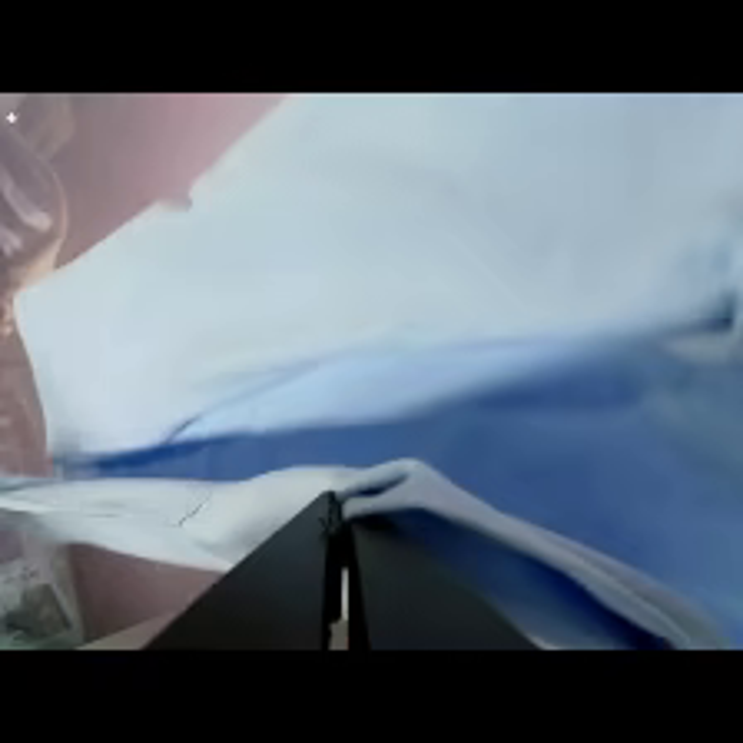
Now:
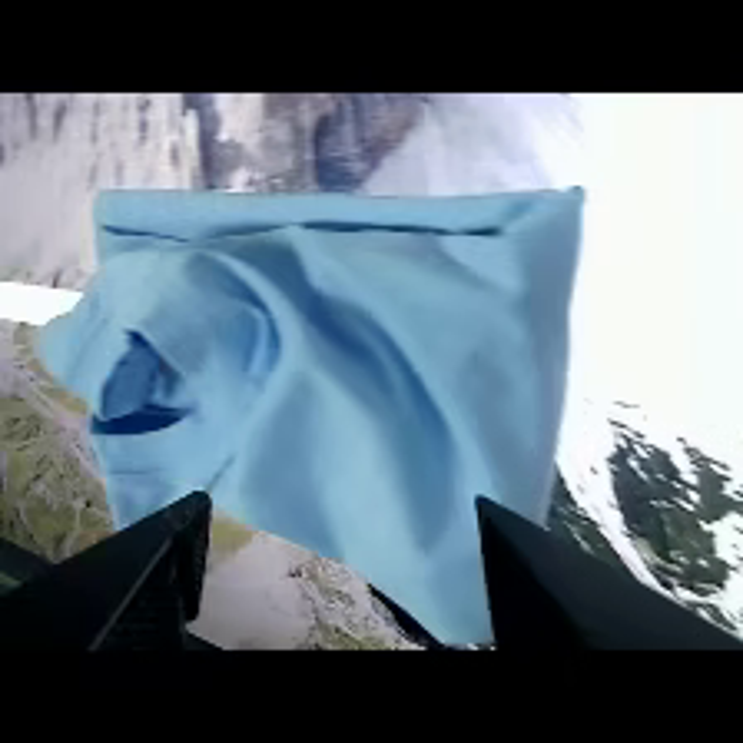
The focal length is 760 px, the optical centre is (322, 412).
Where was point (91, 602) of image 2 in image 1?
on the gripper
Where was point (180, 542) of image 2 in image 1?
on the gripper
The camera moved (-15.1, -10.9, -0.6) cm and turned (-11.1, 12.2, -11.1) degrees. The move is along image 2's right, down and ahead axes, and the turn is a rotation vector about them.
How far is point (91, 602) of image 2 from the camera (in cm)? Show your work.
Match in image 1: it moves with the camera, so can't triangulate
Depth by eye ≈ 11.1 cm
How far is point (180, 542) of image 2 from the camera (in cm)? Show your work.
Match in image 1: it moves with the camera, so can't triangulate
Depth by eye ≈ 14.4 cm
